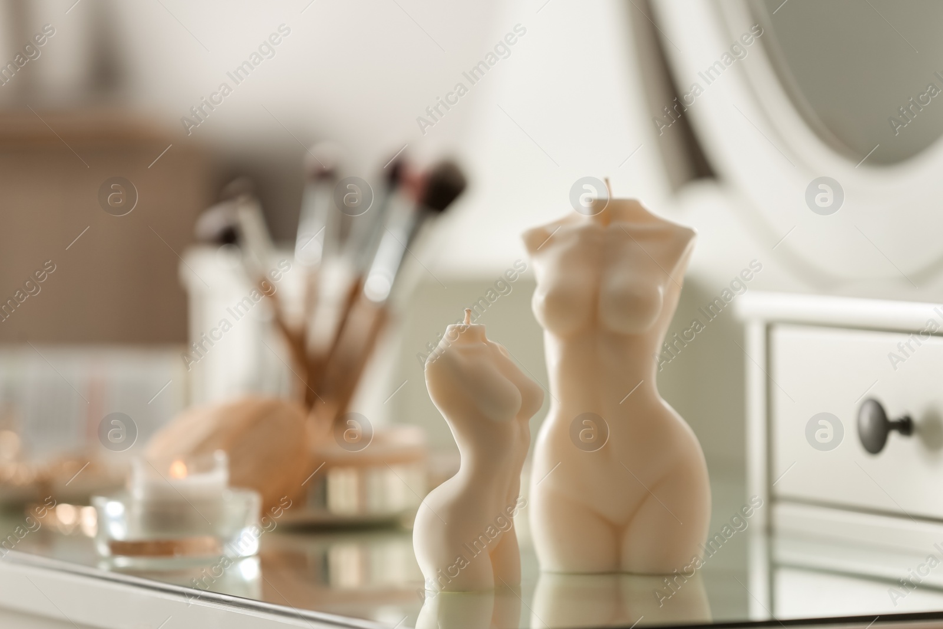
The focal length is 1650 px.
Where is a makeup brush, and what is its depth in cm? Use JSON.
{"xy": [384, 284], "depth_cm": 80.9}
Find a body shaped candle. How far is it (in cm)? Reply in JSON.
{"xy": [611, 397], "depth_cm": 55.9}
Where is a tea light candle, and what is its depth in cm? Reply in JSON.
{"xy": [180, 479], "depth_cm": 61.8}
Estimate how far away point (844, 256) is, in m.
0.707
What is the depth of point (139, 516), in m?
0.606
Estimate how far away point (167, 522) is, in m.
0.606
